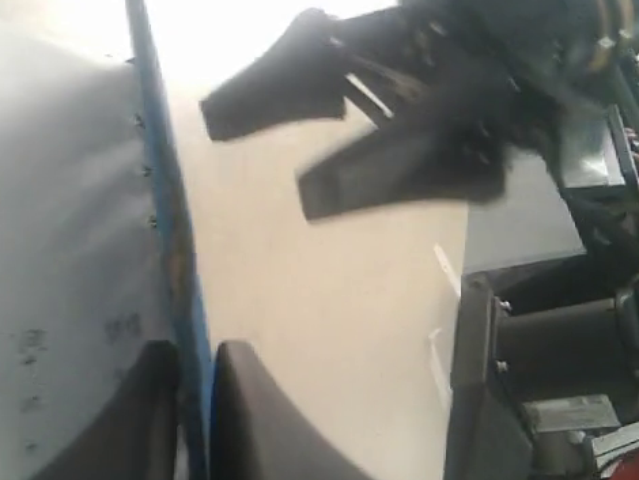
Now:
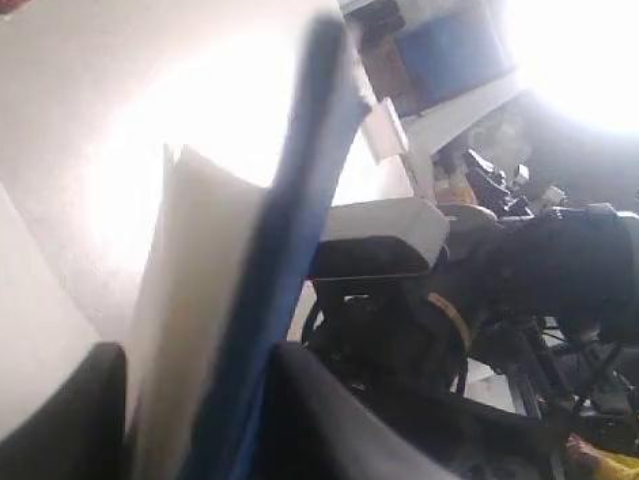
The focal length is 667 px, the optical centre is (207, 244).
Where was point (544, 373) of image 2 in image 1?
[636, 103]
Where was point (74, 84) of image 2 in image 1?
out of view
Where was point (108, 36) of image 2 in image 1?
out of view
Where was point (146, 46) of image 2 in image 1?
out of view
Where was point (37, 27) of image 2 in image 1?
out of view
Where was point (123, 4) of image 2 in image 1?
out of view
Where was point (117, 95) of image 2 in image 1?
out of view
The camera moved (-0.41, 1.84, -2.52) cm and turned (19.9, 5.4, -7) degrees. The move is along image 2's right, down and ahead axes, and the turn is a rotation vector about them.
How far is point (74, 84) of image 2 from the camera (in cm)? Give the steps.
In image 1: out of view, so can't triangulate
Depth ≈ 37.3 cm
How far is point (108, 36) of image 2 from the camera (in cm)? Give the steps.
In image 1: out of view, so can't triangulate
Depth ≈ 43.5 cm
